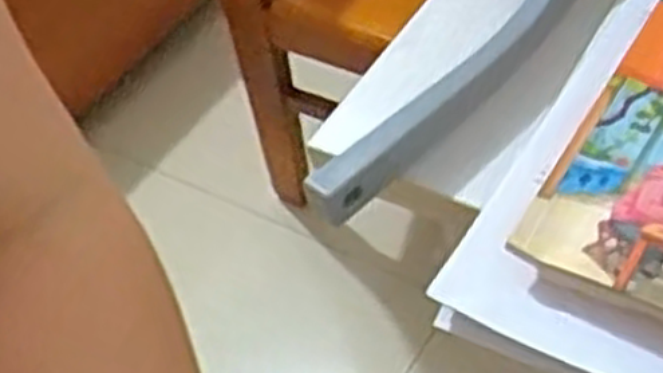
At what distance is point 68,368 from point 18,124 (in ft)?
0.246

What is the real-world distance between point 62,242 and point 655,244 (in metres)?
0.253

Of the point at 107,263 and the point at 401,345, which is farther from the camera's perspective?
the point at 401,345

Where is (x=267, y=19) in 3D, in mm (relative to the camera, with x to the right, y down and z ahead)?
(-78, -205, 1237)

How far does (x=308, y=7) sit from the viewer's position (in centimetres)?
115.3

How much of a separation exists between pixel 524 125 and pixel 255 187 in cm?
103.1

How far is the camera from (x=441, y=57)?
0.605m

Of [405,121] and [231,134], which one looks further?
[231,134]

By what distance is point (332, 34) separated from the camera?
3.775 feet

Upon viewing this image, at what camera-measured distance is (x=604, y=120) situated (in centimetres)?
48.9

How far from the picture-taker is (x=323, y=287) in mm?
1758

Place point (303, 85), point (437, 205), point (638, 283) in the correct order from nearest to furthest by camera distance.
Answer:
point (638, 283)
point (437, 205)
point (303, 85)

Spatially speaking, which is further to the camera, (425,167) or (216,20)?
(216,20)

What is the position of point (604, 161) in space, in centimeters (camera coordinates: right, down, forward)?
(13.2, -1.2, 47.5)

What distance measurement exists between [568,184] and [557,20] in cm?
14.4

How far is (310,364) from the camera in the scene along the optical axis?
1854 mm

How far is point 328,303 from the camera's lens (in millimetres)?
1771

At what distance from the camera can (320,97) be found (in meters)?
1.311

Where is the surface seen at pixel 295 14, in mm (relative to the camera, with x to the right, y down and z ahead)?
(-41, -199, 1162)

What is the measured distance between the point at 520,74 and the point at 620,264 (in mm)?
161

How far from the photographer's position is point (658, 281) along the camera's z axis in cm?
42.7

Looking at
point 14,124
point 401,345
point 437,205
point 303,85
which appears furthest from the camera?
point 401,345
